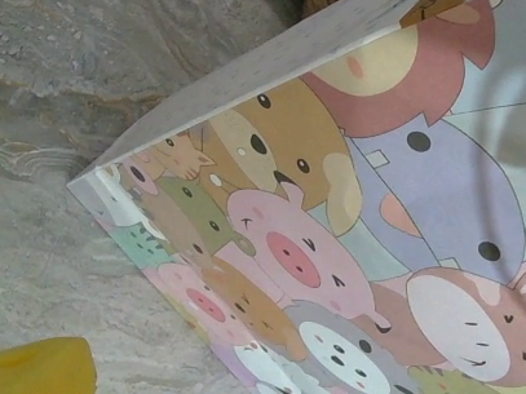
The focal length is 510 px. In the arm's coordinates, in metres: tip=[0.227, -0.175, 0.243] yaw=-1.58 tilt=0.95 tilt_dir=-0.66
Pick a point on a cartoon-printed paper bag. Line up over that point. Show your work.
Cartoon-printed paper bag: pixel (385, 203)
Where the gripper would land: (31, 328)
Offset right in the image: about 0.052 m
Offset up in the image: about 0.041 m
Image right, in the arm's axes = (cos(yaw), sin(yaw)) = (cos(-1.58), sin(-1.58)) = (-0.009, -1.000)
Image up, in the arm's axes = (-sin(yaw), cos(yaw)) = (1.000, -0.009)
Move = offset right * image right + offset up * image up = 0.052 * (-0.009, -1.000) + 0.041 * (1.000, -0.009) = (0.041, -0.052) m
Target = tip + move = (0.227, -0.175) + (0.041, -0.052) = (0.268, -0.227) m
Length of the move = sqrt(0.041^2 + (-0.052)^2) = 0.066 m
Lined up before moving (within 0.02 m)? 0.066 >= 0.02, so no
